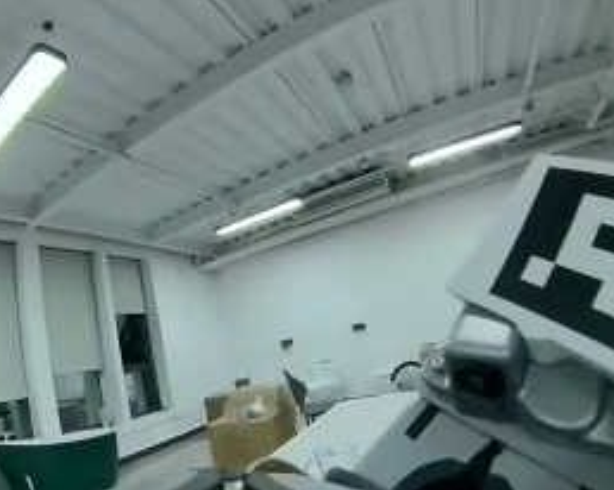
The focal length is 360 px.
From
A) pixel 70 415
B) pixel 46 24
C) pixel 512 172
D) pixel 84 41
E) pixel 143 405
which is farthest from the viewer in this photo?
pixel 512 172

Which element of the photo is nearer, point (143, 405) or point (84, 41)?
point (84, 41)

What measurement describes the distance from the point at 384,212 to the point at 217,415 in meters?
3.525

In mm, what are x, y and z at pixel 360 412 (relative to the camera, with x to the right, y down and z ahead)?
(364, 1028, 2115)

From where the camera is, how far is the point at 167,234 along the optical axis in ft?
14.588

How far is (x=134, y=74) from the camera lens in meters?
2.102

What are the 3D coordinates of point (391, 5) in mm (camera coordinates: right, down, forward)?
(527, -1374, 1962)

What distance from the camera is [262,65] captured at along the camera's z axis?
7.190 ft

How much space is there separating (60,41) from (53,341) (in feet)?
9.616

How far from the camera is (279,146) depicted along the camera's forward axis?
139.92 inches

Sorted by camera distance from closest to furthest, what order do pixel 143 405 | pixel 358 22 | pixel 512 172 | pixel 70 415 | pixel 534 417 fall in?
1. pixel 534 417
2. pixel 358 22
3. pixel 70 415
4. pixel 143 405
5. pixel 512 172

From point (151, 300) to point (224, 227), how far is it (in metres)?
1.419

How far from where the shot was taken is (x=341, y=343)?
5072mm

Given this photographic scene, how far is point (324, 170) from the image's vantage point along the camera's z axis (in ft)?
12.647

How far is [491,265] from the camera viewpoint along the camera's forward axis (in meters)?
0.125

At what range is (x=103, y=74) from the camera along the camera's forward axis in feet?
6.508

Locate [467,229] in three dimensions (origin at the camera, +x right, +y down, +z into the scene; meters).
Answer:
(2.131, -0.235, 4.799)

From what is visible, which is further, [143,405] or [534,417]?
[143,405]

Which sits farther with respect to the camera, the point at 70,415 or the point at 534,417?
the point at 70,415

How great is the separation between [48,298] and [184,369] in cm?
211.0

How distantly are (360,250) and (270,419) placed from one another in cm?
290.4

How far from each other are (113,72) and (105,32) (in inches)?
13.19

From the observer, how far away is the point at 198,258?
5.335 meters
